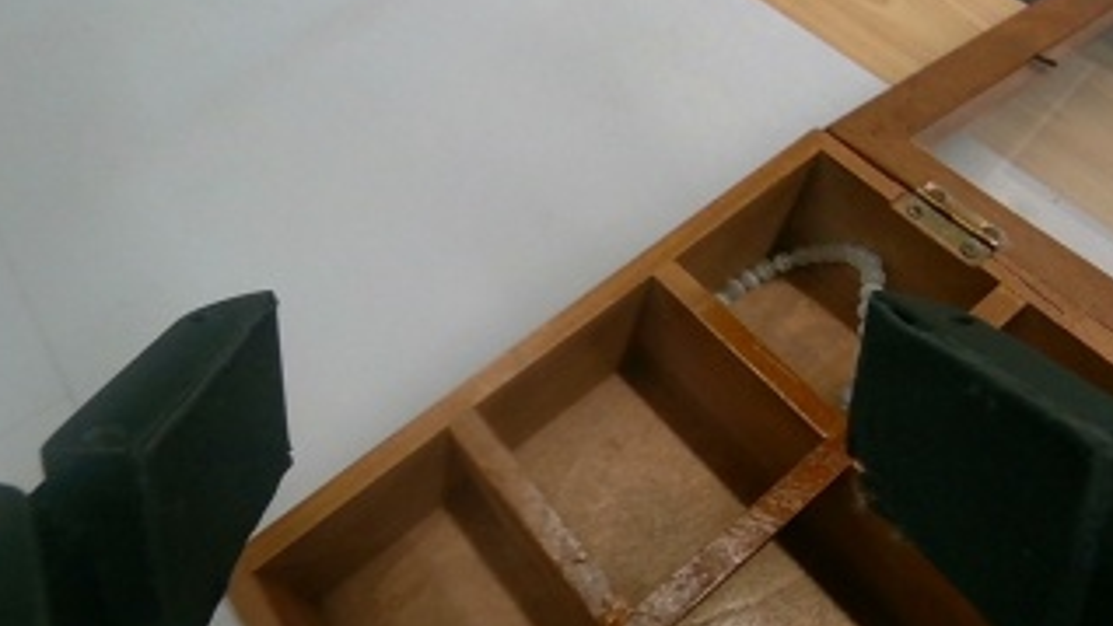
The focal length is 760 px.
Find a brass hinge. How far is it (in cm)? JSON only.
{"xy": [946, 218], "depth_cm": 19.5}
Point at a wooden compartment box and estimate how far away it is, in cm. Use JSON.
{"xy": [628, 438], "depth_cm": 22.2}
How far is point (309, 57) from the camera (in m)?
0.318
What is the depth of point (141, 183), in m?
0.292
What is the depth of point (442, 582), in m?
0.206
